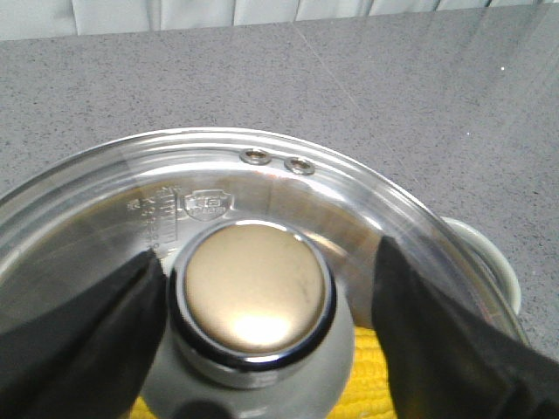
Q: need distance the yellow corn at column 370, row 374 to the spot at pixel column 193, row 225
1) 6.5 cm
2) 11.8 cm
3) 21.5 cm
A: 2
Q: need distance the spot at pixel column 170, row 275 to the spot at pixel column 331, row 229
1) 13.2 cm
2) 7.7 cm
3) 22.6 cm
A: 1
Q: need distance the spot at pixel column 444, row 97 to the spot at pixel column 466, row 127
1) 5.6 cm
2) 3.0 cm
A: 1
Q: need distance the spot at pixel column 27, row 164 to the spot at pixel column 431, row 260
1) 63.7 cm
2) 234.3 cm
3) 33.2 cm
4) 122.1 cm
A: 3
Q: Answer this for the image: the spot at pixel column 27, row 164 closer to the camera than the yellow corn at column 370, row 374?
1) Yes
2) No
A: 2
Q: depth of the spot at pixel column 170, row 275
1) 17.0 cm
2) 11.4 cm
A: 2
